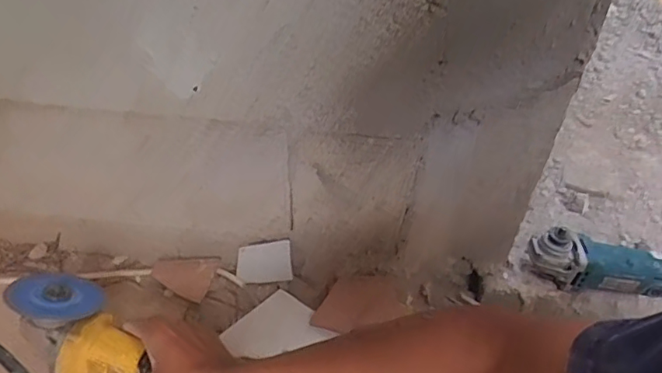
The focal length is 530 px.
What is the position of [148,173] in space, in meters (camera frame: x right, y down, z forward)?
(-0.249, -0.017, 0.727)

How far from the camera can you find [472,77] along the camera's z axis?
0.590 meters

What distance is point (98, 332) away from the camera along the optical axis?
0.593 m

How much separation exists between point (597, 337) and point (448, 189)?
0.382m

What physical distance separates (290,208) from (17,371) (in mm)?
495

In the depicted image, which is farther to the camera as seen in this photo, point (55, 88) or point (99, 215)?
point (99, 215)

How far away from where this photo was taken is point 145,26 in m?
0.595

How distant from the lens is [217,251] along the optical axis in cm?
81.1

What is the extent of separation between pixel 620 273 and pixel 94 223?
75.7 cm

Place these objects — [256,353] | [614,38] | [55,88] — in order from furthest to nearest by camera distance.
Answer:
[614,38], [256,353], [55,88]

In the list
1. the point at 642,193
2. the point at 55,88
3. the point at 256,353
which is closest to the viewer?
the point at 55,88

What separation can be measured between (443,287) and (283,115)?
1.137 feet

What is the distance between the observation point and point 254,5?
0.564 m

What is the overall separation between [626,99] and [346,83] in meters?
1.077

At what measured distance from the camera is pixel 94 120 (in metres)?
0.677

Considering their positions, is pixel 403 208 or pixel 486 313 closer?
pixel 486 313

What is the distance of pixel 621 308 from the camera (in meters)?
0.771

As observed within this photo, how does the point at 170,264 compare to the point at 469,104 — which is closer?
the point at 469,104

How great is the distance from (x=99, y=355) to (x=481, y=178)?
1.615 feet

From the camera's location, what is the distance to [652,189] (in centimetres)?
108.1

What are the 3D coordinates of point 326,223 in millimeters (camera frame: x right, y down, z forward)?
(-6, 52, 752)

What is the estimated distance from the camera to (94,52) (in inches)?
24.33

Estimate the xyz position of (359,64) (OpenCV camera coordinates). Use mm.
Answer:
(31, -135, 592)
